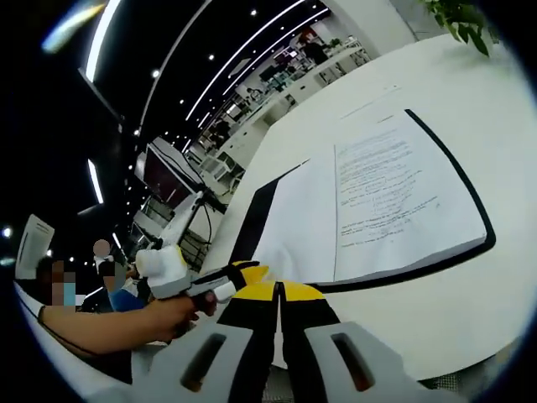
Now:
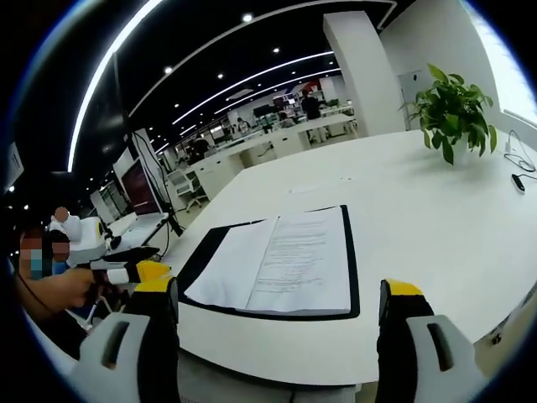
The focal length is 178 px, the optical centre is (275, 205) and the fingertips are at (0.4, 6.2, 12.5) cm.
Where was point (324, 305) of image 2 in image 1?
[455, 236]
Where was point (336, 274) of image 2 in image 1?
[450, 185]
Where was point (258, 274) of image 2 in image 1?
[337, 221]
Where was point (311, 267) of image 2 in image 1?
[411, 187]
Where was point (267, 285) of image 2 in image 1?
[357, 234]
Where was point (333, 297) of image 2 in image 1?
[463, 220]
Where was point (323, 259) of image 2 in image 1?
[422, 171]
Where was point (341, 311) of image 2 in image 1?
[478, 240]
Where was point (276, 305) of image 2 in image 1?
[382, 260]
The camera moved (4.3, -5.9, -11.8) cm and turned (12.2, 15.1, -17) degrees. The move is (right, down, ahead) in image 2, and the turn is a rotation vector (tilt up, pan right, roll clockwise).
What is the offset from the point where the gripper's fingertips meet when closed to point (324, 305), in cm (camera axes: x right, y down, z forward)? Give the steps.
Match in image 1: (455, 236)
Lens distortion: too large to triangulate
Depth by eye ≈ 24.1 cm
Right of the camera ≈ 7.8 cm
Down from the camera ≈ 15.6 cm
From the fingertips = (right, down, depth) − fingertips = (7.8, 15.6, 24.1) − (0.4, 6.2, 12.5) = (7.4, 9.4, 11.6) cm
Is that point where the fingertips would close? no
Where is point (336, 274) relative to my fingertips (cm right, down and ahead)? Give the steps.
Match in image 1: (450, 185)
Lens distortion: too large to triangulate
Depth by eye ≈ 28.7 cm
Right of the camera ≈ 11.0 cm
Down from the camera ≈ 12.2 cm
From the fingertips = (right, down, depth) − fingertips = (11.0, 12.2, 28.7) − (0.4, 6.2, 12.5) = (10.6, 6.0, 16.2) cm
Is that point where the fingertips would close? no
